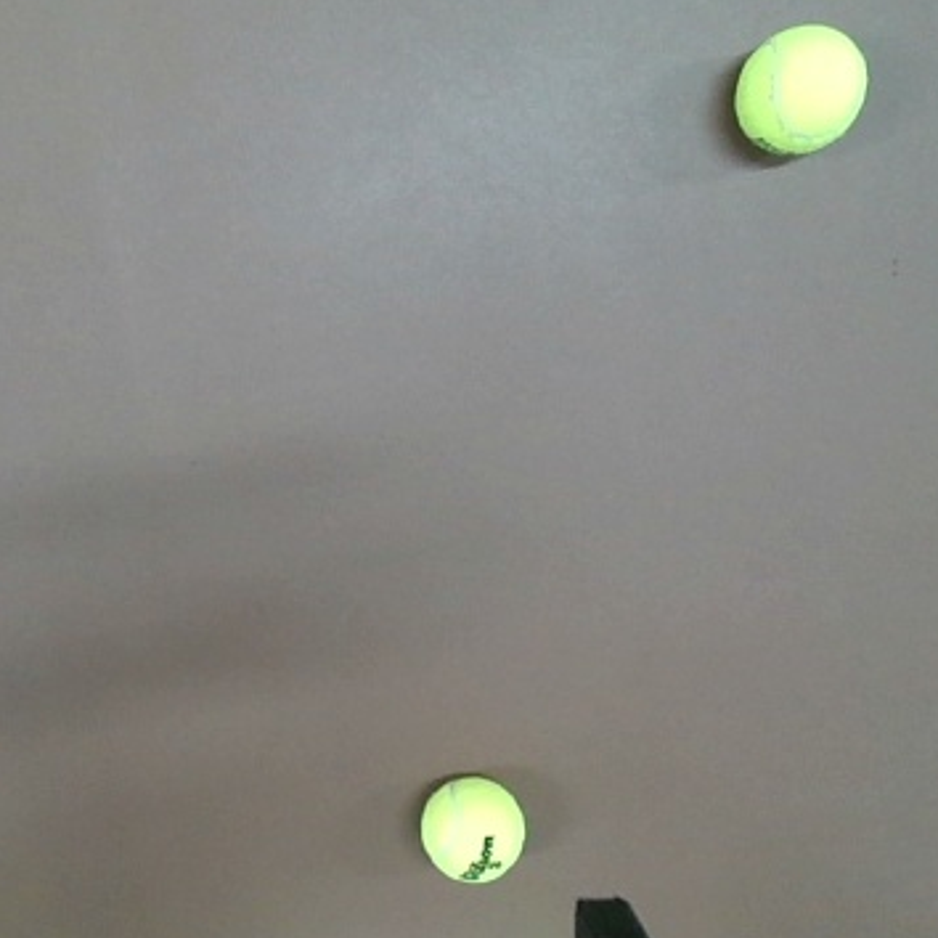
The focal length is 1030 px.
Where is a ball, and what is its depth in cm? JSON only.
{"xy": [804, 78], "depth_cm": 54.7}
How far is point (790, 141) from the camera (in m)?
0.570
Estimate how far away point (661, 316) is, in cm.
62.5
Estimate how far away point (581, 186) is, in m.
0.606
